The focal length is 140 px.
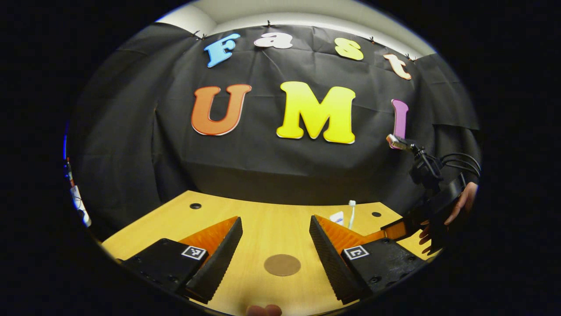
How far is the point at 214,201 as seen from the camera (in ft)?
1.910

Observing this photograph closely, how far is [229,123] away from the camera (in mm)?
569

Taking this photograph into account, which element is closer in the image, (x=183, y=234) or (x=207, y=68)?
(x=183, y=234)

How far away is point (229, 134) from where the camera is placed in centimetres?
57.5

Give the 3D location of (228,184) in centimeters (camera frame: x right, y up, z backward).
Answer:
(-24.2, -11.3, -61.5)

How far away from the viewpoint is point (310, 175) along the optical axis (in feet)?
1.994

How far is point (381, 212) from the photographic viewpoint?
0.551 m

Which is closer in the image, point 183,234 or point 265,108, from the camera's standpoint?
point 183,234

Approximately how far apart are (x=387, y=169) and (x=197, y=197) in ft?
3.262

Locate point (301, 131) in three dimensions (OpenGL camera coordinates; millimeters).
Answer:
(88, 148, -577)

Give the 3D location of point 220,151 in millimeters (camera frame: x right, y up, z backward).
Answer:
(-267, 58, -584)

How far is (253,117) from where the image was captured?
569 mm

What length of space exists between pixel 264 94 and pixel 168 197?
84.1 cm

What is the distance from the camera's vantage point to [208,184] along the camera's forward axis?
0.618m

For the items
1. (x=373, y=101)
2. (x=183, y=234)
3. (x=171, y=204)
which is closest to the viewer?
(x=183, y=234)

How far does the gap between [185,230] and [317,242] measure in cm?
45.3

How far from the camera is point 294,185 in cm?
61.9

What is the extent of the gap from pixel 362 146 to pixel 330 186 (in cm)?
26.1

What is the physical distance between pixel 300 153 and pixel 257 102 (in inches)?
12.47

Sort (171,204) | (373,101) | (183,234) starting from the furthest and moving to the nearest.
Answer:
(373,101), (171,204), (183,234)

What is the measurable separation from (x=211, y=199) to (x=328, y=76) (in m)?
0.883

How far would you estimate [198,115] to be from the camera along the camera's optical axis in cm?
56.1

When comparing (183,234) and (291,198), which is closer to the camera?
(183,234)
